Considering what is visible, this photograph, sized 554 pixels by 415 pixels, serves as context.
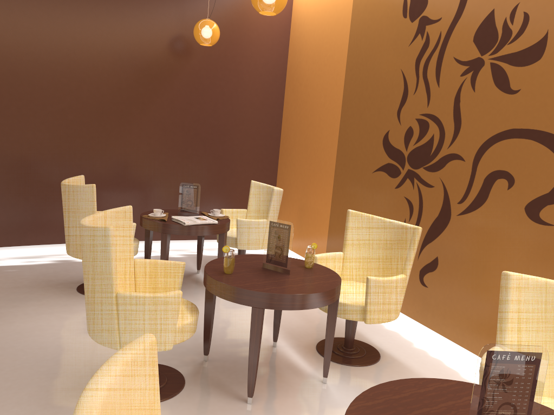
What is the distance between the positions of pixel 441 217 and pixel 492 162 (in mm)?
626

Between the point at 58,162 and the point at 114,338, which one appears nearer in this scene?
the point at 114,338

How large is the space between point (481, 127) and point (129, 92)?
3.96 m

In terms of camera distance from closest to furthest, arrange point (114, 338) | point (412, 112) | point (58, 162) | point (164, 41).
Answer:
point (114, 338), point (412, 112), point (58, 162), point (164, 41)

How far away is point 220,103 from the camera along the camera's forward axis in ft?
20.4

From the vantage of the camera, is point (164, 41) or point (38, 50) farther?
point (164, 41)

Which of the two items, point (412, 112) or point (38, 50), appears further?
point (38, 50)

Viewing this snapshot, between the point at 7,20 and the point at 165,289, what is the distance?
3608 millimetres

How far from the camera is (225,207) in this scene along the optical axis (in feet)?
21.3

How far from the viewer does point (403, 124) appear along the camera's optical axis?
169 inches

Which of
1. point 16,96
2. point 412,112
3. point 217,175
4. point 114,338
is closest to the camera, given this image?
point 114,338

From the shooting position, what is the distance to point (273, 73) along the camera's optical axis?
21.2 ft

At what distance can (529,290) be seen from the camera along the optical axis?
7.22 ft

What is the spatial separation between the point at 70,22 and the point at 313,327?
4.12 m

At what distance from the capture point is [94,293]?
8.21ft

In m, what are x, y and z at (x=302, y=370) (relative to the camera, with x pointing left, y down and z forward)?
(-0.17, 1.09, 3.22)

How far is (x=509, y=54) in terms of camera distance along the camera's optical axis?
10.8 ft

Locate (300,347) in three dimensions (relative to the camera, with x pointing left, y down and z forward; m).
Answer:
(-0.17, 1.04, 3.59)

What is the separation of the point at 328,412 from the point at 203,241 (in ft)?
9.11

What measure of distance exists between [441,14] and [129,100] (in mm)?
3572

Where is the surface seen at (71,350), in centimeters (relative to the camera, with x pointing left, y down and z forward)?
(137, 96, 320)

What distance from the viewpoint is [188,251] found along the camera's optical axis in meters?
6.12

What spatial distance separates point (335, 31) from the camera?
5.39 m
